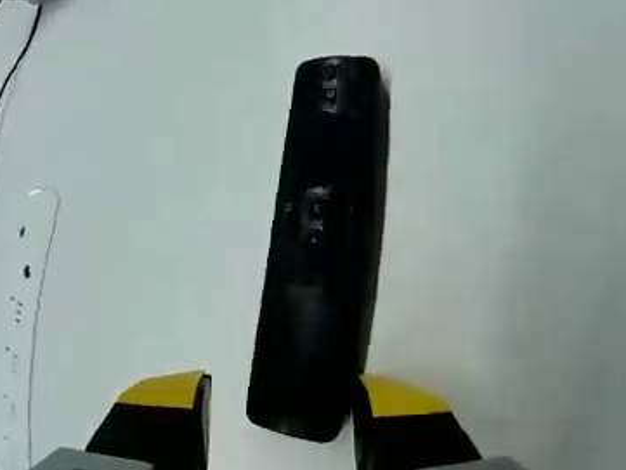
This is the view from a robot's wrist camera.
**The spot at pixel <559, 332> or the spot at pixel <411, 413>: which one is nearer the camera?**
spot at pixel <411, 413>

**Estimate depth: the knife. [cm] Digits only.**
Knife not found.

**Point to the long black remote control, then give the depth in cm.**
<318, 248>, 13.2 cm

